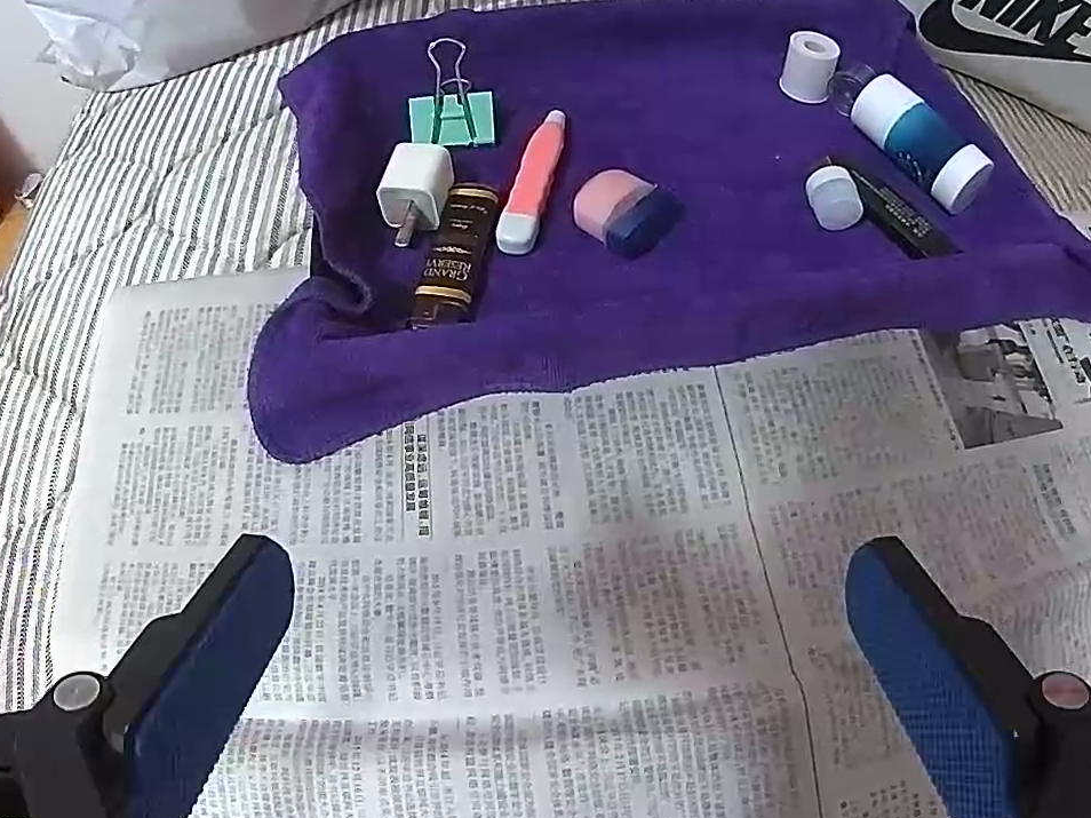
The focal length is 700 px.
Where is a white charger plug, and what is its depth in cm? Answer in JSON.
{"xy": [414, 187], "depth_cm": 28.5}
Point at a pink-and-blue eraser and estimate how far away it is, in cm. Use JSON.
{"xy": [624, 213], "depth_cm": 28.8}
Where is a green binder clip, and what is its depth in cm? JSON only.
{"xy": [453, 112], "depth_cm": 32.7}
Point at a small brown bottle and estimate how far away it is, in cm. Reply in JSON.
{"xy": [453, 254], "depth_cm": 28.5}
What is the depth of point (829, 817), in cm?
17.6
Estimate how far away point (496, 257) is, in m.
0.296
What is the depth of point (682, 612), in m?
0.220
